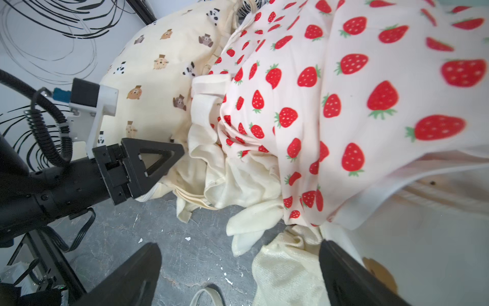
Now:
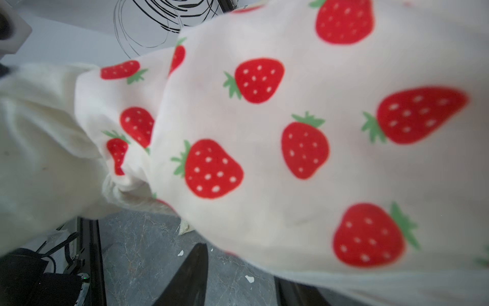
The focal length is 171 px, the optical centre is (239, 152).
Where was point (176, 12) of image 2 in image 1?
[77, 16]
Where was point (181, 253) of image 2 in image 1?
[140, 240]
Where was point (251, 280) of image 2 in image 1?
[189, 239]
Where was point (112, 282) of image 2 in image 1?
[89, 281]
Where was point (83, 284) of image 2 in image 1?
[62, 292]
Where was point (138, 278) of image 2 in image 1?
[111, 269]
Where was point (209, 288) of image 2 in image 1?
[164, 253]
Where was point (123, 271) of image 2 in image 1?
[97, 270]
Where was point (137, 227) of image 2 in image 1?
[98, 234]
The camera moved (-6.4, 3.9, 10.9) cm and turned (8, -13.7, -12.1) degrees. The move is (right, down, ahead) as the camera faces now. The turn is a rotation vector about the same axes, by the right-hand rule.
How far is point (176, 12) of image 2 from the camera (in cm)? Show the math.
In image 1: (77, 16)
Lens distortion: small, but non-square pixels can throw off triangulation
Estimated depth ≈ 54.2 cm
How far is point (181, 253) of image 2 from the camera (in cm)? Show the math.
In image 1: (140, 240)
Lens distortion: small, but non-square pixels can throw off triangulation
Estimated depth ≈ 25.7 cm
